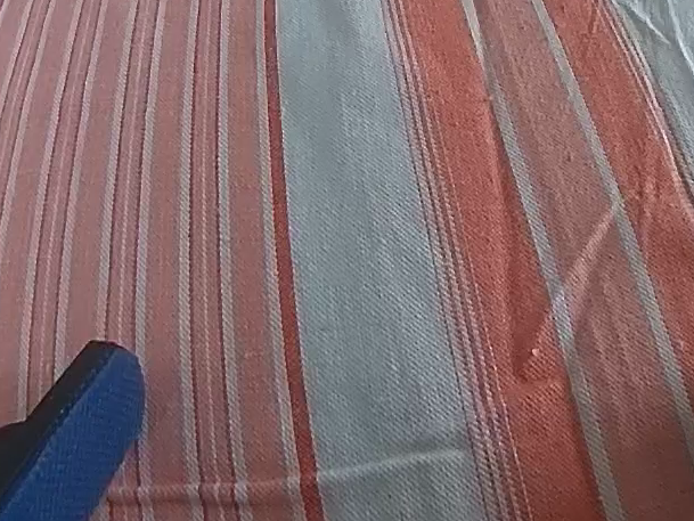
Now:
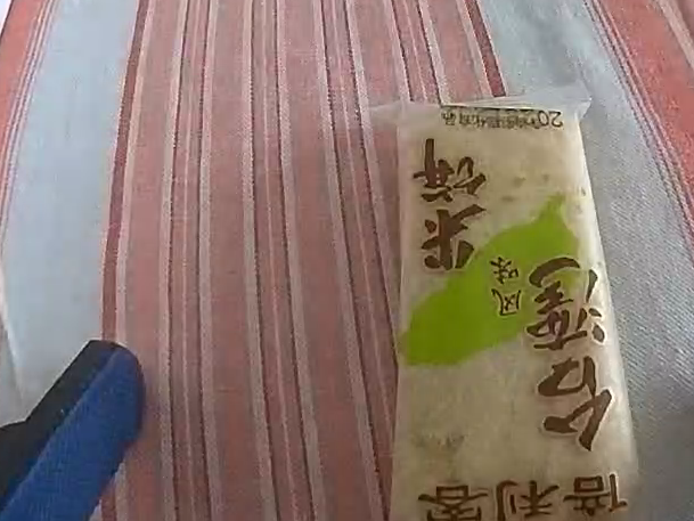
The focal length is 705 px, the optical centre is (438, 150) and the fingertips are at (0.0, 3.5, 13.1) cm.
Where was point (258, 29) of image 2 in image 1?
out of view
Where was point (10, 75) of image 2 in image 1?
out of view
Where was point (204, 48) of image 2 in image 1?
[48, 1]
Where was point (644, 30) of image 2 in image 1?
out of view
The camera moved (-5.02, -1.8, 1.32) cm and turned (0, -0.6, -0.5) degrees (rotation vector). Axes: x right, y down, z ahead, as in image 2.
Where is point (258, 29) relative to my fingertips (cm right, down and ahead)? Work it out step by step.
In image 1: out of view, so can't triangulate
Depth ≈ 15.9 cm
Right of the camera ≈ -4.2 cm
Down from the camera ≈ -2.8 cm
From the fingertips = (right, down, depth) - fingertips = (-4.2, -2.8, 15.9) - (0.0, 3.5, 13.1) = (-4.2, -6.3, 2.8) cm
Is that point where the fingertips would close? no
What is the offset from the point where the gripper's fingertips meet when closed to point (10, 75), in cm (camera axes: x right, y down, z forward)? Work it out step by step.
In image 1: out of view, so can't triangulate
Depth ≈ 15.2 cm
Right of the camera ≈ -10.7 cm
Down from the camera ≈ -1.9 cm
From the fingertips = (right, down, depth) - fingertips = (-10.7, -1.9, 15.2) - (0.0, 3.5, 13.1) = (-10.7, -5.4, 2.1) cm
Is that point where the fingertips would close? no
